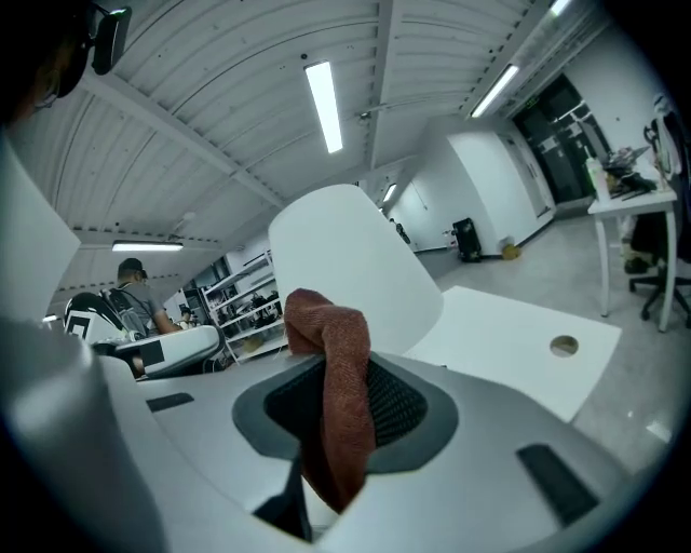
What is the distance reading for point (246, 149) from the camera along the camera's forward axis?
1.60 metres

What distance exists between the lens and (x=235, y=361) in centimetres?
314.8

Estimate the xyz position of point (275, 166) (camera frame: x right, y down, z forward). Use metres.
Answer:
(-1.115, -1.670, 2.199)

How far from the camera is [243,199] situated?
8.367 feet

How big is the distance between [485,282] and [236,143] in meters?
3.87

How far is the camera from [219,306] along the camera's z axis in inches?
119.97

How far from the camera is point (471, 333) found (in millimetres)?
359

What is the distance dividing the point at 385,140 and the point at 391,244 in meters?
3.47

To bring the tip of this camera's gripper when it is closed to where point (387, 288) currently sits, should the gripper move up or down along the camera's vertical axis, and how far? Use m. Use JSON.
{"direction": "up", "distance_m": 0.038}

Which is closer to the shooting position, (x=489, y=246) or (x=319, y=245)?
(x=319, y=245)

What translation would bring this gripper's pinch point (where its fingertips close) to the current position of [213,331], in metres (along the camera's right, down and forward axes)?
(-0.127, 0.006, 0.026)

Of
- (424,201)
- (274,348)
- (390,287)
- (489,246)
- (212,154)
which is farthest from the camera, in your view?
(424,201)

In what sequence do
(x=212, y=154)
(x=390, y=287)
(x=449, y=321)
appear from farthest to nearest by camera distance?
(x=212, y=154) > (x=449, y=321) > (x=390, y=287)

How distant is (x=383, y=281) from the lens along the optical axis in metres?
0.15

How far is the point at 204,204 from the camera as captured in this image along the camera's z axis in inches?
81.11

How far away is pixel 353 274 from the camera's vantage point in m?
0.15

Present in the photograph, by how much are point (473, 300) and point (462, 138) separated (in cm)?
344.2

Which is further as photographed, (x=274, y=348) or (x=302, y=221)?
(x=274, y=348)

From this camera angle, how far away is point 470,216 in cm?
261.3

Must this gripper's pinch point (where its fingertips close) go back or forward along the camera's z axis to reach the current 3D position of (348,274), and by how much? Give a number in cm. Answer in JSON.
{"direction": "forward", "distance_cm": 3.9}

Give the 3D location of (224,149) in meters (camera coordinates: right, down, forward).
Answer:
(-1.472, -1.479, 1.403)

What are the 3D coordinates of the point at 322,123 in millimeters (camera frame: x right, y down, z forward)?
(-250, -1545, 1336)

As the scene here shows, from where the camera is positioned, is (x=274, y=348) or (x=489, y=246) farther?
(x=274, y=348)

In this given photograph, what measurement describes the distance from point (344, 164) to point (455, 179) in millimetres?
2181

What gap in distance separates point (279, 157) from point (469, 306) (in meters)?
2.80

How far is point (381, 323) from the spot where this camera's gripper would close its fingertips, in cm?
5.1

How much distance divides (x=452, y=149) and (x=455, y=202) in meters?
1.05
